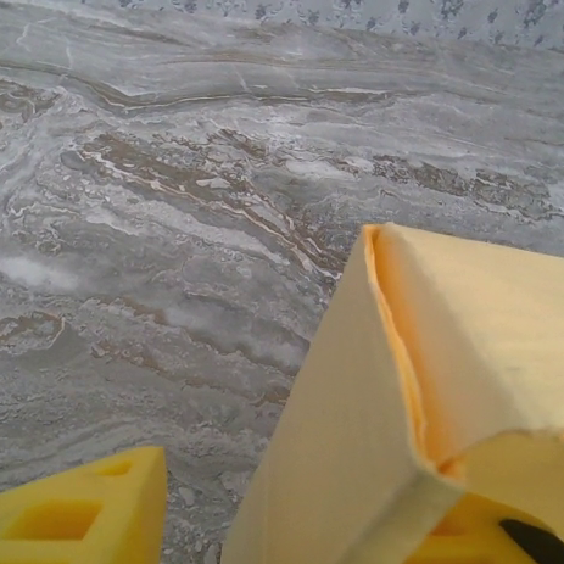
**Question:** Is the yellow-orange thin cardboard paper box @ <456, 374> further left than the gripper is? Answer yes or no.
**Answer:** no

